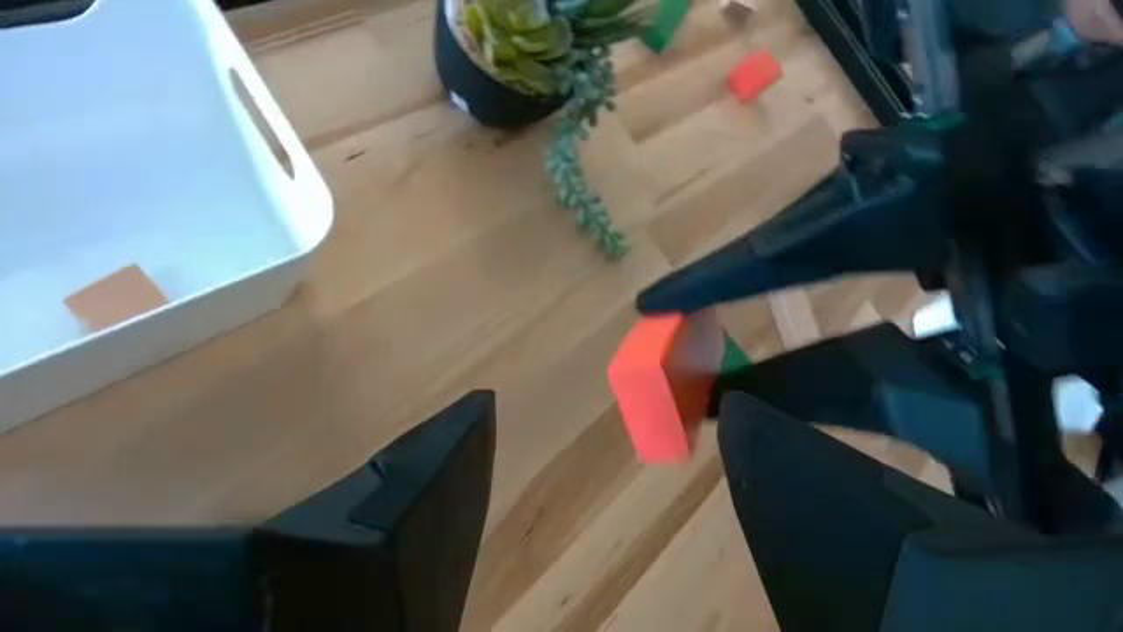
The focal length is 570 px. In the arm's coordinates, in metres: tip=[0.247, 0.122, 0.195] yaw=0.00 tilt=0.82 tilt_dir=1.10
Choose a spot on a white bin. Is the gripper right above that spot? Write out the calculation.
White bin: at (146, 183)
Going straight down, the gripper lands at: (401, 492)
Error right in the image ≈ -0.139 m
Error up in the image ≈ 0.140 m
Image right, in the arm's axes = (cos(yaw), sin(yaw)) = (cos(0.00), sin(0.00)) = (1.000, 0.000)
Image up, in the arm's axes = (-sin(yaw), cos(yaw)) = (0.000, 1.000)
Move = error right × image right + error up × image up = -0.139 × (1.000, 0.000) + 0.140 × (0.000, 1.000) = (-0.139, 0.140) m
Goal = tip + move = (0.247, 0.122) + (-0.139, 0.140) = (0.108, 0.262) m
Length of the move = √((-0.139)² + 0.140²) = 0.197 m
Lined up (within 0.02 m)? 0.197 ≥ 0.02, so no
